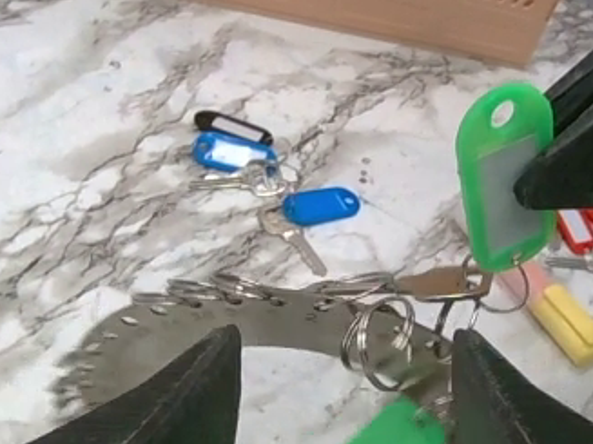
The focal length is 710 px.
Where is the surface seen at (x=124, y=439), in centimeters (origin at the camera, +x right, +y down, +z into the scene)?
(-2.1, 2.7, 9.0)

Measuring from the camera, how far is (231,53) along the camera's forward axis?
0.494 meters

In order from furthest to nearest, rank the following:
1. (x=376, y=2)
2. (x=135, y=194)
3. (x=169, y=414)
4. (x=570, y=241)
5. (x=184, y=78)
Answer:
(x=376, y=2) → (x=184, y=78) → (x=570, y=241) → (x=135, y=194) → (x=169, y=414)

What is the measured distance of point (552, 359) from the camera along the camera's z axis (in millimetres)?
369

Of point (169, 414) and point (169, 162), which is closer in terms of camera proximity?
point (169, 414)

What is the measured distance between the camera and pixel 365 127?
1.546 ft

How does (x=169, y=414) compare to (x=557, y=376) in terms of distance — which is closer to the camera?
(x=169, y=414)

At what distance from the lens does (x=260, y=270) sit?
14.65 inches

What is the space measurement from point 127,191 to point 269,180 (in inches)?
3.06

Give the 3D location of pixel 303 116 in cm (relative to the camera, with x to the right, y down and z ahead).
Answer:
(0.6, -6.7, 46.5)

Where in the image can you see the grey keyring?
(182, 328)

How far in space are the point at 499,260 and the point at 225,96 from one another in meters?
0.326

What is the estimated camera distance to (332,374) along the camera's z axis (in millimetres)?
337

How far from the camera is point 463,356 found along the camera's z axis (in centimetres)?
12.2

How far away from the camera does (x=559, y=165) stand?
0.141m

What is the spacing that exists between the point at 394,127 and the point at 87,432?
0.405m

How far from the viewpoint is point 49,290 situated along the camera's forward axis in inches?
13.41

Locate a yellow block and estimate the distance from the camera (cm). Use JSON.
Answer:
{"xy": [568, 325], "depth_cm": 36.8}

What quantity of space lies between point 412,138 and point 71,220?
0.222m
